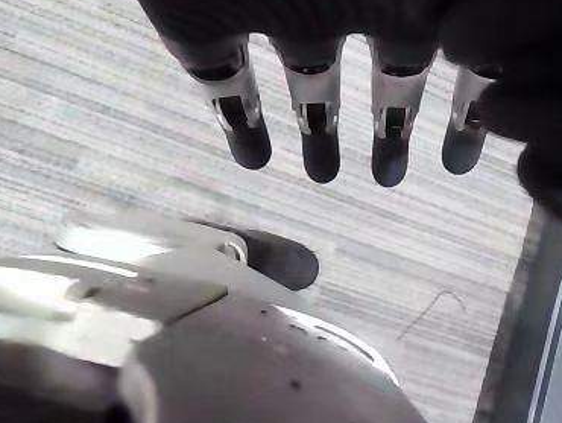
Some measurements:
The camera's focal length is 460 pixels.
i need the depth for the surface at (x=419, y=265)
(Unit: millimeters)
553 millimeters
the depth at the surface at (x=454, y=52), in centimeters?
7.8 centimeters
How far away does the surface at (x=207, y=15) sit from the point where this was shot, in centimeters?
10.8 centimeters
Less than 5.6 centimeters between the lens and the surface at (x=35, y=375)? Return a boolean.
false
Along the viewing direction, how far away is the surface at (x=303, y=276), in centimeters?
54.7 centimeters
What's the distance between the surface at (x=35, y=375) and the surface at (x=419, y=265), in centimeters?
50.9 centimeters
